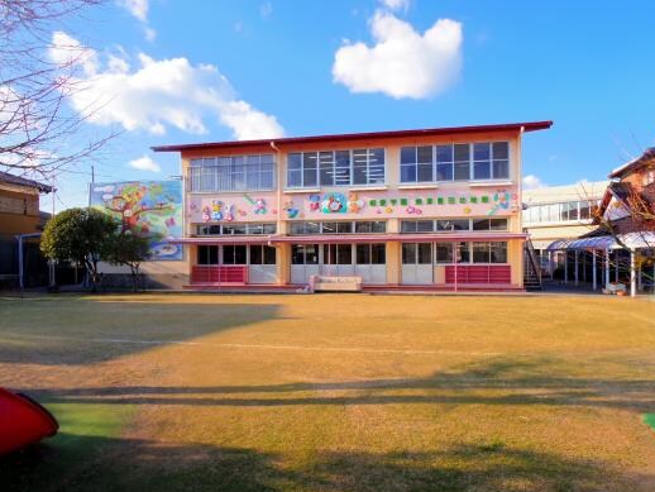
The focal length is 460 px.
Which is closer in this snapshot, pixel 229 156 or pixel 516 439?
pixel 516 439

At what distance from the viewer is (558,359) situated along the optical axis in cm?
697

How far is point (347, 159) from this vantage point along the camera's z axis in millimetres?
23140

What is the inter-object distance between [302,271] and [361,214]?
4290 millimetres

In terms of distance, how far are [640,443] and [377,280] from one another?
18.8 m

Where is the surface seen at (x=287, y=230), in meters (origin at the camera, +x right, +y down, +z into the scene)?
(-2.04, -0.79, 23.82)

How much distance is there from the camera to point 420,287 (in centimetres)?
2165

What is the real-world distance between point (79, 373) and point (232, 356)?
2133 mm

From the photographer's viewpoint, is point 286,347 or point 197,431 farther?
point 286,347

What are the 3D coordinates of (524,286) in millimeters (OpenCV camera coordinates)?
(9282, 1903, 21320)

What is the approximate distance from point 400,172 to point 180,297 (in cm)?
1174

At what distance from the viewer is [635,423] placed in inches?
169

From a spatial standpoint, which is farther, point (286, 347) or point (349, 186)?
point (349, 186)

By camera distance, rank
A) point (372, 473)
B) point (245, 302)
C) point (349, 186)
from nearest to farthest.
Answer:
1. point (372, 473)
2. point (245, 302)
3. point (349, 186)

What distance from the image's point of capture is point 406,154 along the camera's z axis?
879 inches

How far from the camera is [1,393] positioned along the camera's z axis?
12.0ft

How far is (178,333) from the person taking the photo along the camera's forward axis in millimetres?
9914

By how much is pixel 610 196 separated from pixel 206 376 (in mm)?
24125

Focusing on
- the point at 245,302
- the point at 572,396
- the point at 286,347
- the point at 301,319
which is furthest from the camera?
the point at 245,302

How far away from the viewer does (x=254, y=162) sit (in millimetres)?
24395

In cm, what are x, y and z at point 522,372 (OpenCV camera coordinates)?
(268, 173, 621)

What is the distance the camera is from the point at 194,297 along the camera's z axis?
19885mm

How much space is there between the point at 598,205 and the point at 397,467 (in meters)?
2.39
